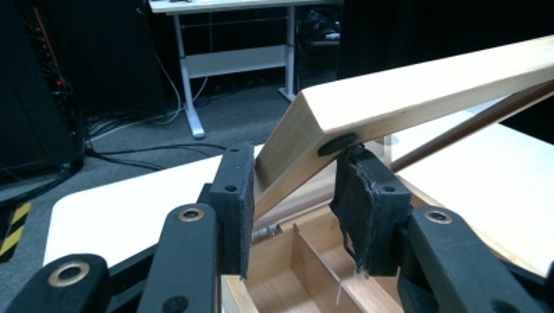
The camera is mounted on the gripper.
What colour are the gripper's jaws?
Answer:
The gripper's jaws are black.
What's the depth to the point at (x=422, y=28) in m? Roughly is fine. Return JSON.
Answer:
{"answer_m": 1.5}
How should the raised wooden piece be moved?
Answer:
Grip its edge and tilt slowly.
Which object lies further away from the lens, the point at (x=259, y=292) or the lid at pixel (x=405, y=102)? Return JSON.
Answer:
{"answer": "point at (x=259, y=292)"}
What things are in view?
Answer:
There are gripper jaws, a wooden box with compartments, white tables, and cables on the floor.
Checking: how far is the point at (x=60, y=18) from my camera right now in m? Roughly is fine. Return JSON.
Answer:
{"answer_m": 1.6}
